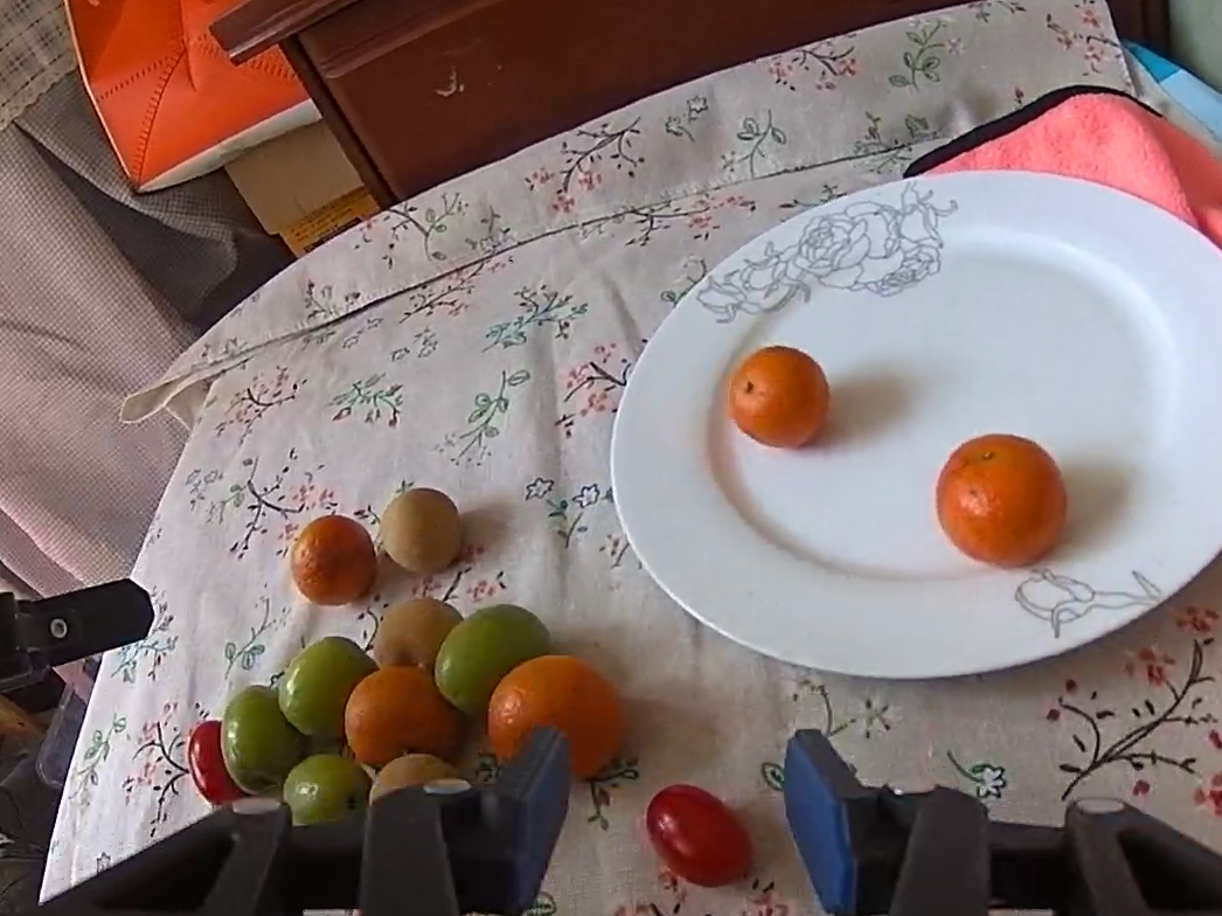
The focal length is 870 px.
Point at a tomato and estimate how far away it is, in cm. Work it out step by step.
Location: (696, 837)
Edge pixels: (668, 867), (727, 808)
Apparent size = √((727 − 668)² + (867 − 808)²) = 83 px
Actual size ≈ 1.9 cm
Depth = focal length × actual size ÷ apparent size = 870 × 1.9 ÷ 83 = 19.9 cm
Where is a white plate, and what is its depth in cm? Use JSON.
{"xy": [1054, 309], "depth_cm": 24.8}
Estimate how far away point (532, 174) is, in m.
0.39
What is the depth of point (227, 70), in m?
0.44
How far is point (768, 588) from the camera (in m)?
0.22
